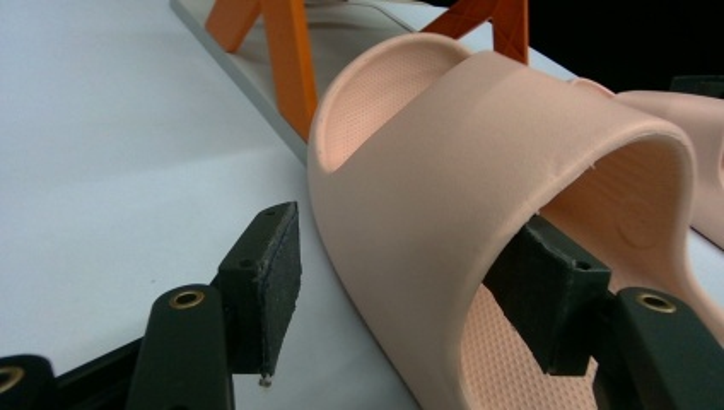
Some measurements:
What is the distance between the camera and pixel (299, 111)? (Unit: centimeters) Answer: Looks like 19.9 cm.
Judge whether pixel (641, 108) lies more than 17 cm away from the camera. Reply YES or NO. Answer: YES.
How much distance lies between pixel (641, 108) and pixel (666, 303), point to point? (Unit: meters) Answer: Best guess: 0.320 m.
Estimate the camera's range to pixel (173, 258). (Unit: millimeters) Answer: 144 mm.
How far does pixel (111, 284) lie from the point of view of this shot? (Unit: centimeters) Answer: 12.9 cm, roughly.
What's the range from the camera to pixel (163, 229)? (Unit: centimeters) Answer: Close to 15.2 cm.
